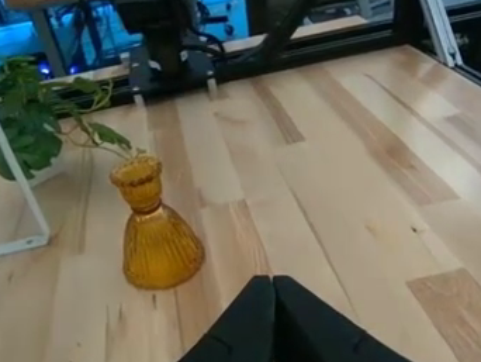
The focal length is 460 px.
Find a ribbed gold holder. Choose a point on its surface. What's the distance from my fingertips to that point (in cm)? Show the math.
Where the fingertips would meet: pixel (274, 300), depth ≈ 11.0 cm
Ribbed gold holder: pixel (162, 244), depth ≈ 36.6 cm
Forward = object depth - fingertip depth = 36.6 - 11.0 = 25.6 cm
Right of the fingertips ≈ -6.6 cm
Down from the fingertips ≈ 0.0 cm
Distance = √(forward² + right² + down²) = √(25.6² + (-6.6)² + 0.0²) = 26.4 cm
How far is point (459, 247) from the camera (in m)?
0.357
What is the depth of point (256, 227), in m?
0.414
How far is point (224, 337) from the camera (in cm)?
7.3
